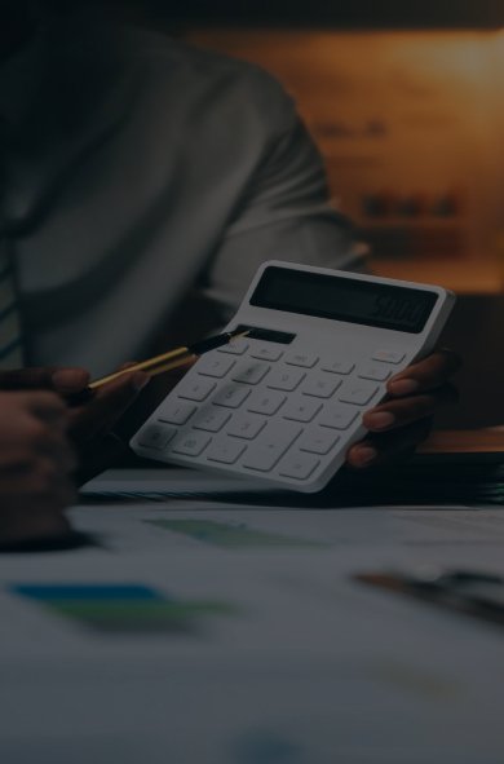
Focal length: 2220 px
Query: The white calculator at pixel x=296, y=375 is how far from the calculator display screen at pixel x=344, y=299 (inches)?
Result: 2.3 inches
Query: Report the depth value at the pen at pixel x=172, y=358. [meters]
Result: 1.272 meters
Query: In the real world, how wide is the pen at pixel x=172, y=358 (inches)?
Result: 0.4 inches
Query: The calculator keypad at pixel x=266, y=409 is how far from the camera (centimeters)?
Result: 127.4 centimeters
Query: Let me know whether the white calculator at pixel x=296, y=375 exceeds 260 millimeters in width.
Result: No
